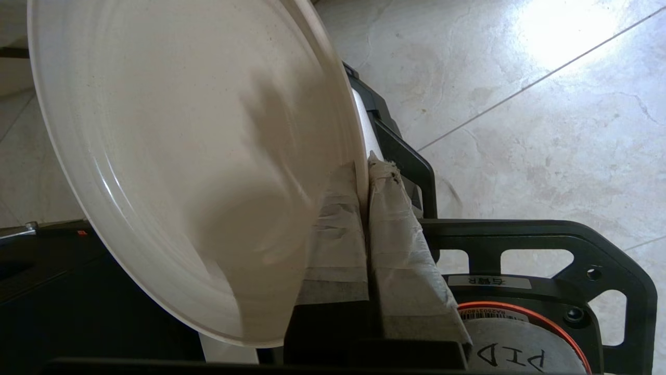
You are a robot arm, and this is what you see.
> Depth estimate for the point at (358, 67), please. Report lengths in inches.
Around 24.0 in.
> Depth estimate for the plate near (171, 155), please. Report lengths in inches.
Around 7.6 in.
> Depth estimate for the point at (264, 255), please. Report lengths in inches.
Around 7.4 in.
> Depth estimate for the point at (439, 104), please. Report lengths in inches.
Around 23.2 in.
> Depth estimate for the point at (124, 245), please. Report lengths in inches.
Around 7.6 in.
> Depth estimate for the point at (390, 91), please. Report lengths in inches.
Around 24.0 in.
